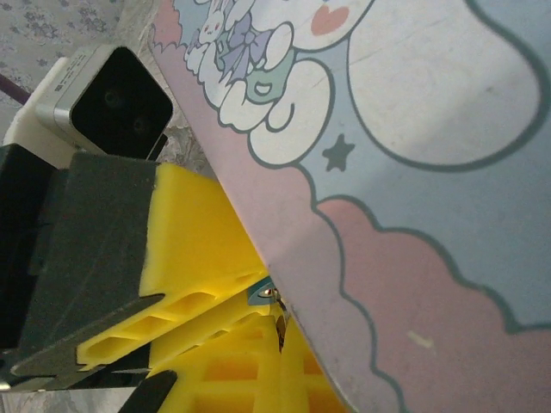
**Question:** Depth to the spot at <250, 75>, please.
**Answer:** About 80 millimeters.

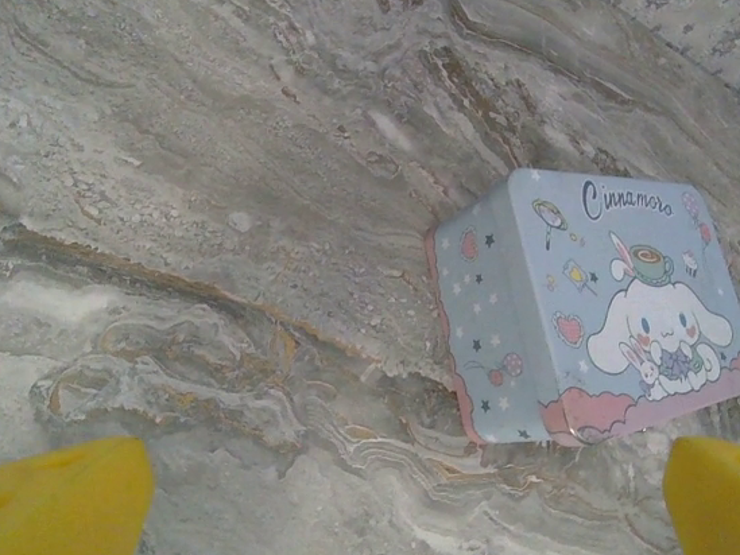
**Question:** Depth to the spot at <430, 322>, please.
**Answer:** About 289 millimeters.

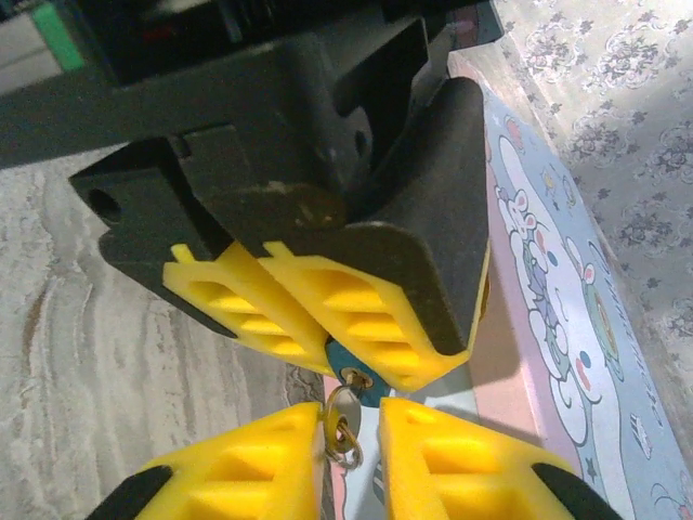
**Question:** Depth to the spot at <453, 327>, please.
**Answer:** About 64 millimeters.

